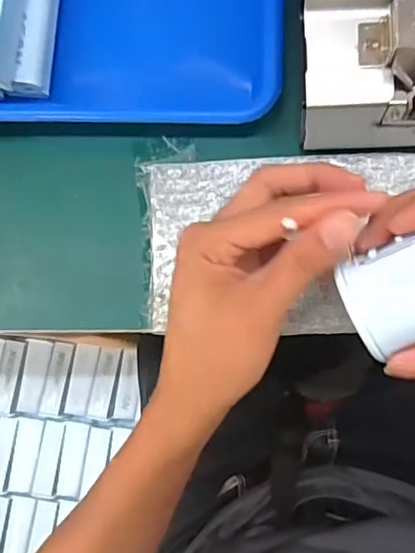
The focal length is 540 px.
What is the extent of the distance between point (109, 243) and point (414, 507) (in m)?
0.348

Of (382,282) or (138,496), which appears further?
(138,496)

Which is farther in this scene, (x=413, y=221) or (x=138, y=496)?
(x=138, y=496)

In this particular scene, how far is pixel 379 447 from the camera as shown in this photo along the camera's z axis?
0.510m

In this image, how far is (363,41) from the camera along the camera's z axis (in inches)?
11.42

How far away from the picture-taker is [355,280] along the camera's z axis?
259 mm

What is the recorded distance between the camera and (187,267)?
0.267 m

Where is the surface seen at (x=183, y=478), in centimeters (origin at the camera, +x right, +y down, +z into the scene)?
(-1.2, 11.9, 31.2)

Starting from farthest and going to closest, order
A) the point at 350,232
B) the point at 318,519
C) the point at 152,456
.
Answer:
the point at 318,519
the point at 152,456
the point at 350,232

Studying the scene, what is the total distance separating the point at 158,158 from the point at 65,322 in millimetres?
132

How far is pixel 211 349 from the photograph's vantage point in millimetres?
263

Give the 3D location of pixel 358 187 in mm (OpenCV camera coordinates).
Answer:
(82, -47, 282)

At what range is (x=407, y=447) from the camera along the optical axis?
50.2cm

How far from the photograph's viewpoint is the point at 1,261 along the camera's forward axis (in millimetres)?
402

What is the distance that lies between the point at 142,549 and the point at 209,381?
0.143 metres

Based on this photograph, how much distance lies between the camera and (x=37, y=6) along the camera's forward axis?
0.386 meters

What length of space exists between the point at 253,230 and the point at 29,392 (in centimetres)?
58.7

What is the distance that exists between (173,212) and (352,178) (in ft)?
0.458

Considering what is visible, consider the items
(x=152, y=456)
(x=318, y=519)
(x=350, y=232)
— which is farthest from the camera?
(x=318, y=519)

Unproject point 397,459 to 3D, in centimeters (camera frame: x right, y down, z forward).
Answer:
(18.7, 17.9, 50.1)

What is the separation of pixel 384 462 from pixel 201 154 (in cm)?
34.4

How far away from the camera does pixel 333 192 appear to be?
0.933 feet
